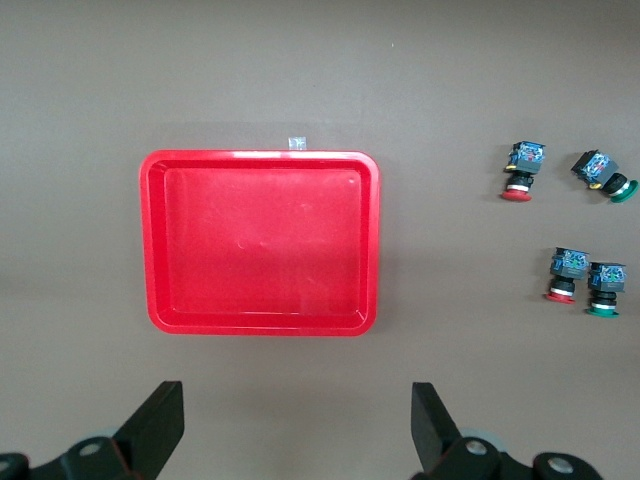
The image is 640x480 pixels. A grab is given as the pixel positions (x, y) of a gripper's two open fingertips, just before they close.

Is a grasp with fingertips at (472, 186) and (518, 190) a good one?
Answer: No

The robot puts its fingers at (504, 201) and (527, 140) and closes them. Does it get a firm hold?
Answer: Yes

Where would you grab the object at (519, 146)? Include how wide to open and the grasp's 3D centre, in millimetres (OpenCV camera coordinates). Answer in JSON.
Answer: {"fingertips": [[497, 166], [536, 177]], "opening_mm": 59, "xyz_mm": [274, -103, 545]}

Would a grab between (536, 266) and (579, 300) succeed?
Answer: Yes

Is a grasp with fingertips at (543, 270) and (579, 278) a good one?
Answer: Yes

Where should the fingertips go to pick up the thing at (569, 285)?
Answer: [[540, 274], [576, 283]]

